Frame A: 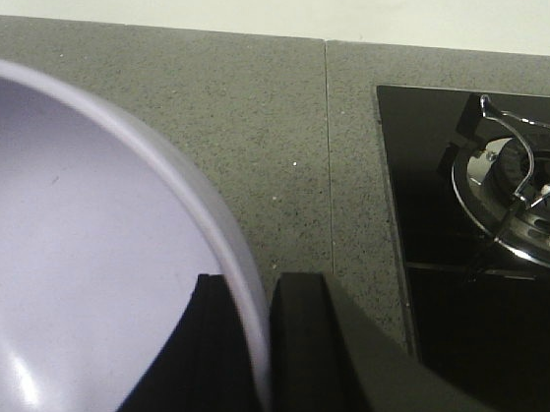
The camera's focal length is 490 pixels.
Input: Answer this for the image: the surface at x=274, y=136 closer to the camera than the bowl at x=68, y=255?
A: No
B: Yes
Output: A
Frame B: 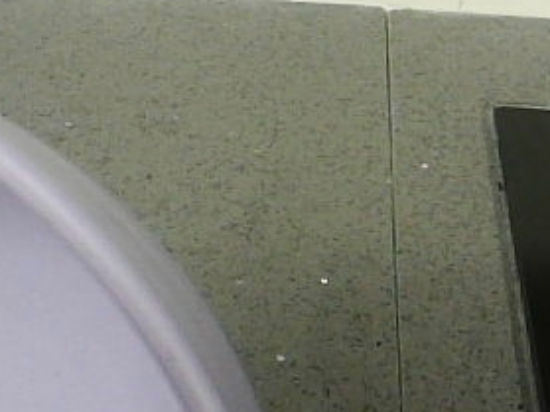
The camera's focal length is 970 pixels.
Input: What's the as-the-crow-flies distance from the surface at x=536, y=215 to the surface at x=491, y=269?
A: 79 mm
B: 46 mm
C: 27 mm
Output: B
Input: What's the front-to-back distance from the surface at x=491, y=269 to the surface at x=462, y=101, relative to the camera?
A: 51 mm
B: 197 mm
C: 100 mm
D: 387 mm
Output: C
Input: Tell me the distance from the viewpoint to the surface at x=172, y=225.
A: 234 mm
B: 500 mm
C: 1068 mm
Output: B
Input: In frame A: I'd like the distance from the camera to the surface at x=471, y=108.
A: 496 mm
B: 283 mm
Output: A
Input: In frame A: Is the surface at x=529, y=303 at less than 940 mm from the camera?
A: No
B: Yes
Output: B
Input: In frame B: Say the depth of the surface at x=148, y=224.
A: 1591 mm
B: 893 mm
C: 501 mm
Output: C
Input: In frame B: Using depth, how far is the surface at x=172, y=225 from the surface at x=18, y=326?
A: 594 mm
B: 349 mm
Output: B
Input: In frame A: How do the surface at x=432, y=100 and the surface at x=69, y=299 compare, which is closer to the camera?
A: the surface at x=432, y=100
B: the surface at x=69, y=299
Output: B
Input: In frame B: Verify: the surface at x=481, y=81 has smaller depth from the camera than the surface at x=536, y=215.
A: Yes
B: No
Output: B
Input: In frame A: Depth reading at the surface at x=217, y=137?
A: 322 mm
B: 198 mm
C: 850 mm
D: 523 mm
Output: D
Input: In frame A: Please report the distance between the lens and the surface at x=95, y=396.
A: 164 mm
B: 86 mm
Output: A
